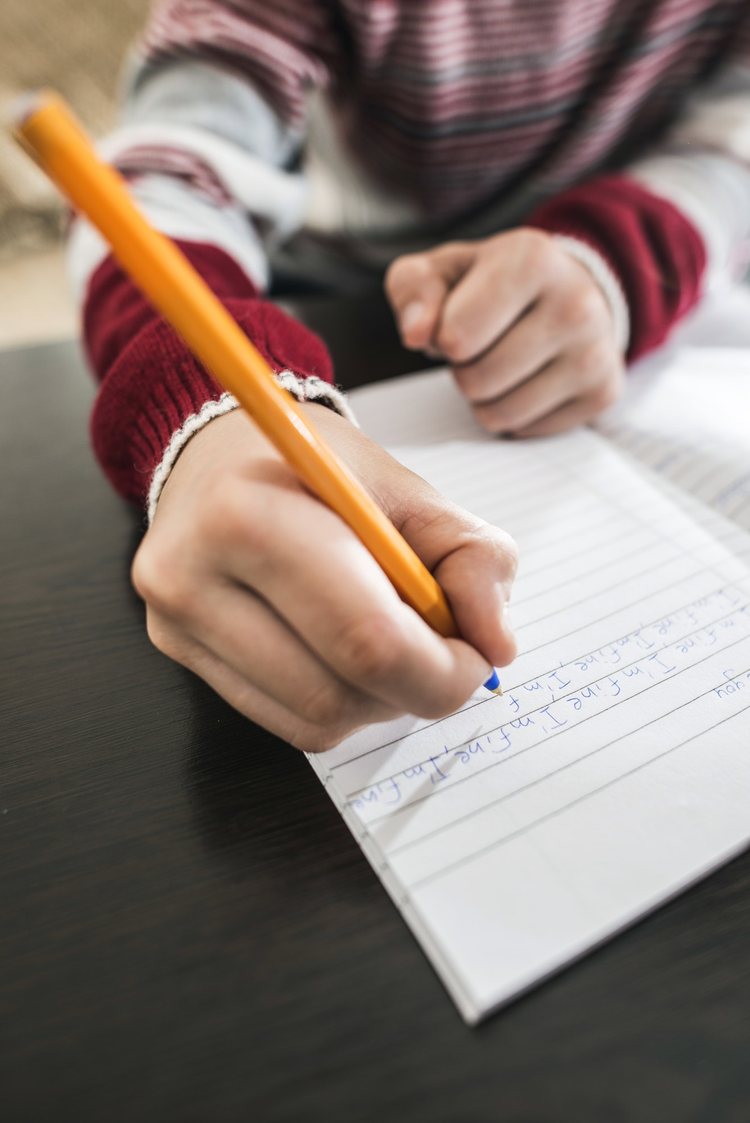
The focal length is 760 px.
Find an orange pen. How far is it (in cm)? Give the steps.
Position in the image: (217, 343)
Edge pixels: (19, 101), (495, 689)
Apparent size = √((495 − 19)² + (689 − 101)²) = 757 px
Physical size ≈ 13.0 cm
Depth = focal length × physical size ÷ apparent size = 760 × 13.0 ÷ 757 = 13.1 cm
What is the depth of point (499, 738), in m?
0.168
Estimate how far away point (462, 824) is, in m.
0.153
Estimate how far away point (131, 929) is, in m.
0.143
